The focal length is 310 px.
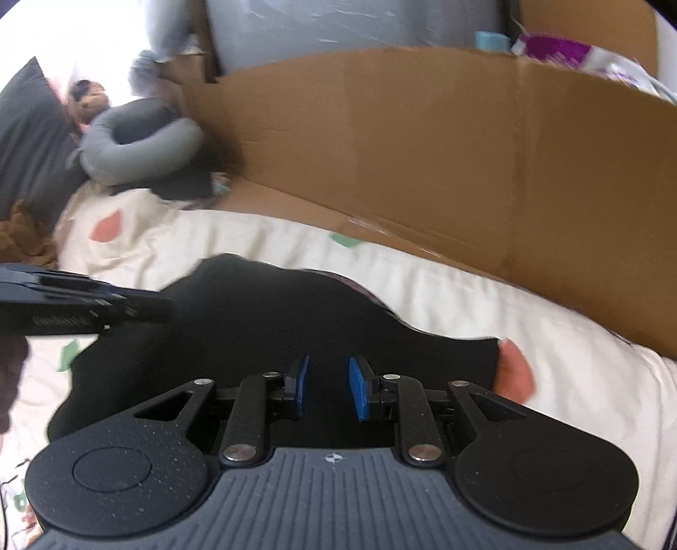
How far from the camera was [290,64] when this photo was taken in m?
0.32

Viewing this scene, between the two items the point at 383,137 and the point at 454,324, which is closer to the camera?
the point at 454,324

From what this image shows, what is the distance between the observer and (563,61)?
0.546 feet

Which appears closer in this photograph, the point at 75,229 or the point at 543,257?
the point at 543,257

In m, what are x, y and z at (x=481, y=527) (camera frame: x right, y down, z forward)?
(0.024, 0.039, 0.036)

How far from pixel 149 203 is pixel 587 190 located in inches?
21.77

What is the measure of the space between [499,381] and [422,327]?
74 millimetres

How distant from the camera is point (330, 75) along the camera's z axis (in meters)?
0.29

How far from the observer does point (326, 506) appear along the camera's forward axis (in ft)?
0.14

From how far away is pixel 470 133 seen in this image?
0.22 meters

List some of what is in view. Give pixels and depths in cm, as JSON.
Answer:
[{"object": "grey curved cushion", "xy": [139, 147], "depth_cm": 44.2}]

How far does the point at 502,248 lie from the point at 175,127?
56.4cm

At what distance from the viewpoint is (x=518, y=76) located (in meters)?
0.15

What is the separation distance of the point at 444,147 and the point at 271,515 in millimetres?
280

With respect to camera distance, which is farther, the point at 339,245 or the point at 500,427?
the point at 339,245

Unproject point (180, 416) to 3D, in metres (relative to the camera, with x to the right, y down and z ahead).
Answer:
(-0.038, 0.032, 0.066)

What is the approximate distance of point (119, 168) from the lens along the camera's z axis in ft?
1.43

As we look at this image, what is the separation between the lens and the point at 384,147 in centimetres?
30.0
